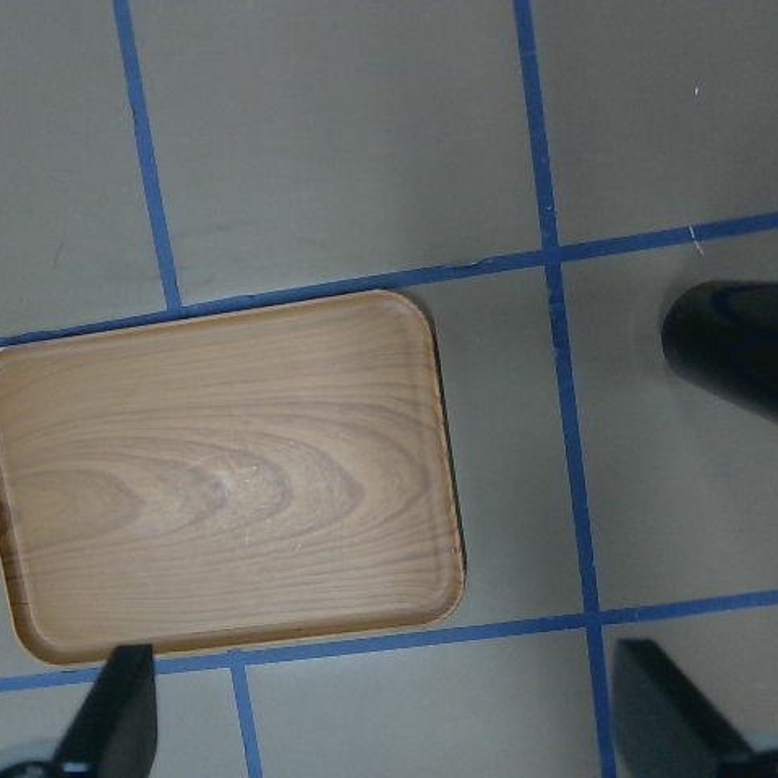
The left/right displacement of the tray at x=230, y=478 relative to the tool tip is 7.2 cm to the left.
